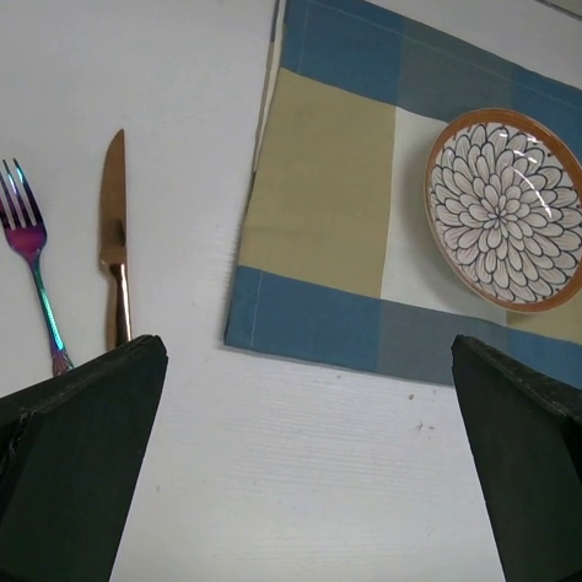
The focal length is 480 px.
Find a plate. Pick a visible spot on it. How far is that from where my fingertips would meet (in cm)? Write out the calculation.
Where the fingertips would meet: at (307, 346), depth ≈ 14.9 cm
Plate: at (512, 214), depth ≈ 49.0 cm
Forward = object depth - fingertip depth = 49.0 - 14.9 = 34.1 cm
Right of the fingertips ≈ 19.6 cm
Down from the fingertips ≈ -9.8 cm
Total distance = sqrt(forward^2 + right^2 + down^2) = sqrt(34.1^2 + 19.6^2 + (-9.8)^2) = 40.5 cm
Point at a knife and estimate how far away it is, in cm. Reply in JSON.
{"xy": [114, 176], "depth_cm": 37.6}
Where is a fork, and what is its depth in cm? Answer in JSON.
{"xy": [21, 220], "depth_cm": 34.6}
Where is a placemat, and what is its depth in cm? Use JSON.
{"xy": [343, 284], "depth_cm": 42.0}
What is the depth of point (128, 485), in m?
0.123
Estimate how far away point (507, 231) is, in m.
0.484
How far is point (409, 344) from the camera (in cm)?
43.1
